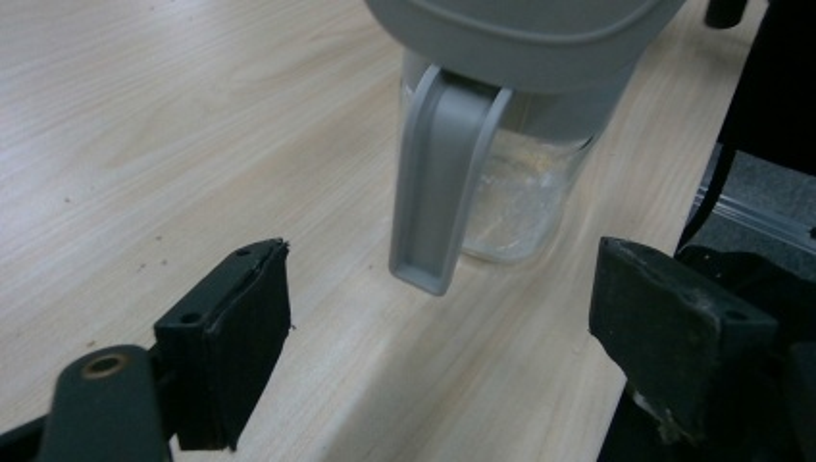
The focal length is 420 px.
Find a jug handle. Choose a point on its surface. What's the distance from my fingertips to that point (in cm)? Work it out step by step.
Where the fingertips would meet: pixel (443, 259), depth ≈ 11.4 cm
Jug handle: pixel (457, 104), depth ≈ 10.8 cm
Forward = object depth - fingertip depth = 10.8 - 11.4 = -0.6 cm
Right of the fingertips ≈ 0.3 cm
Down from the fingertips ≈ -4.0 cm
Total distance = sqrt(forward^2 + right^2 + down^2) = sqrt((-0.6)^2 + 0.3^2 + (-4.0)^2) = 4.1 cm
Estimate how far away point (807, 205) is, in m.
1.174
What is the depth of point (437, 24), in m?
0.098
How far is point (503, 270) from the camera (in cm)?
18.2
